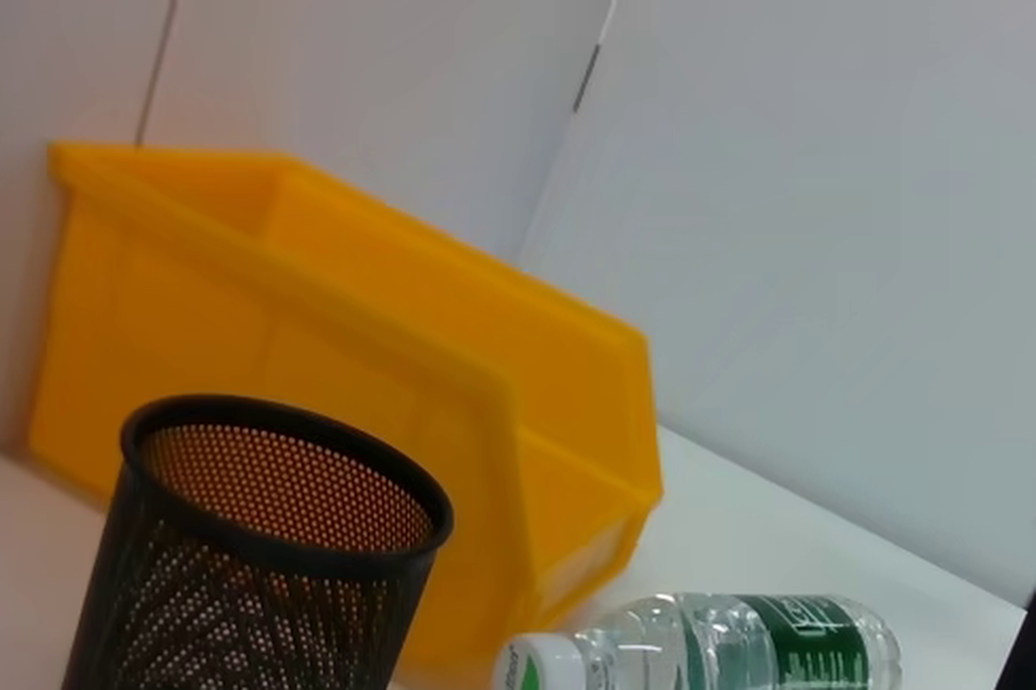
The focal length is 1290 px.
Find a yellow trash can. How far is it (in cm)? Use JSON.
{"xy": [215, 270], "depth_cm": 43.6}
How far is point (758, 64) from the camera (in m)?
0.80
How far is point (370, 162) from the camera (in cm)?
65.5
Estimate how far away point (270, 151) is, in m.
0.57
